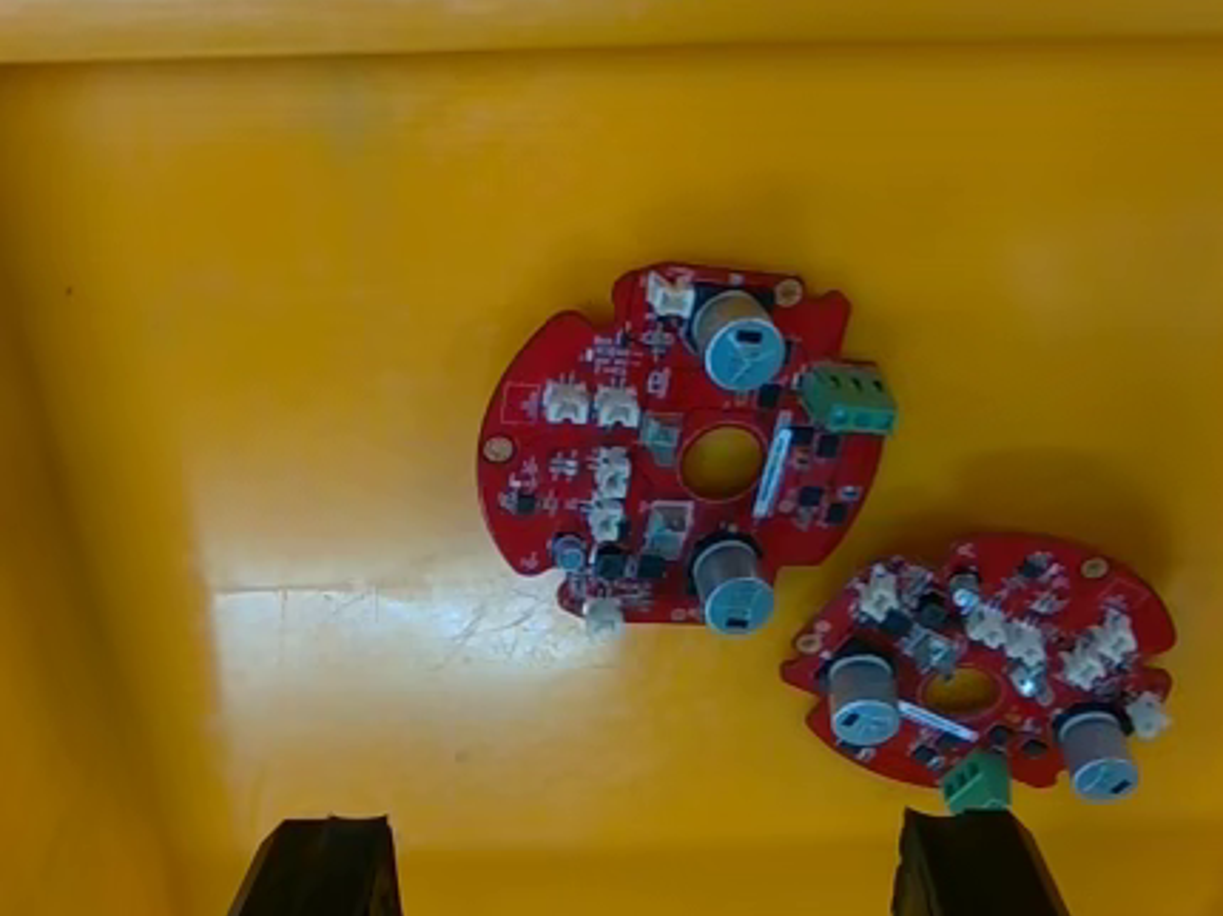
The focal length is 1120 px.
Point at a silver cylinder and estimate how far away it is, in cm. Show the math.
Pixel: (726, 581)
Opposite edges: (722, 540), (744, 631)
Span in the image = √((744 − 722)² + (631 − 540)²) = 94 px
True span ≈ 2.1 cm
Distance from the camera = focal length × true span / span in the image = 1120 × 2.1 / 94 = 25.0 cm
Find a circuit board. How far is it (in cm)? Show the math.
Pixel: (584, 453)
Opposite edges: (479, 446), (880, 446)
Span in the image = 880 − 479 = 401 px
True span ≈ 9.1 cm
Distance from the camera = focal length × true span / span in the image = 1120 × 9.1 / 401 = 25.4 cm
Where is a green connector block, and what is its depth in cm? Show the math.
Pixel: (837, 396)
Opposite edges: (802, 394), (893, 401)
Span in the image = √((893 − 802)² + (401 − 394)²) = 91 px
True span ≈ 1.9 cm
Distance from the camera = focal length × true span / span in the image = 1120 × 1.9 / 91 = 23.4 cm
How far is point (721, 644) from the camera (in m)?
0.281
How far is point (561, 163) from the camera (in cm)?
23.0
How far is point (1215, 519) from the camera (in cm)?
27.0
